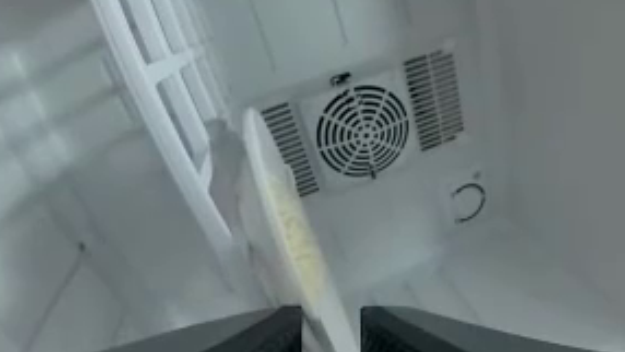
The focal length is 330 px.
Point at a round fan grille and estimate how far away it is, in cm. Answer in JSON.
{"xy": [359, 134], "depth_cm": 27.2}
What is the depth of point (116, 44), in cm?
7.1
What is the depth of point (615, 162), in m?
0.180
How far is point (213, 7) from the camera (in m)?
0.219
